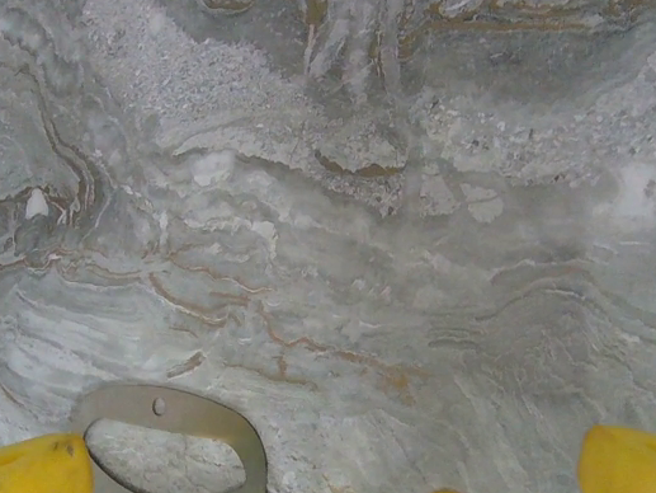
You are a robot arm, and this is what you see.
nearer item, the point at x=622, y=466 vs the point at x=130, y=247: The point at x=622, y=466.
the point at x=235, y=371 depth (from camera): 8.4 in.
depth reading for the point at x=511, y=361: 6.4 in.
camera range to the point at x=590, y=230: 6.2 in.
